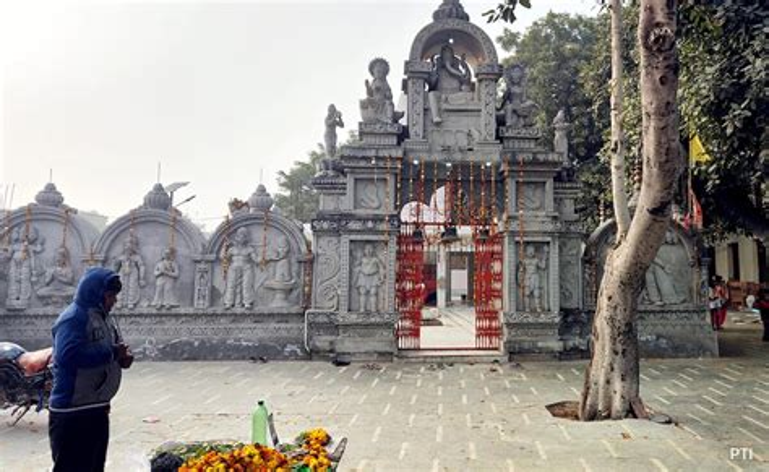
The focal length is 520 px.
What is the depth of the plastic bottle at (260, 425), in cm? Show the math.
Opposite edges: (259, 400), (261, 444)
True span ~ 29.7 cm
Span in the image = sqrt((261 - 259)**2 + (444 - 400)**2) = 44 px
Distance from the camera = focal length * true span / span in the image = 520 * 29.7 / 44 = 351.0 cm
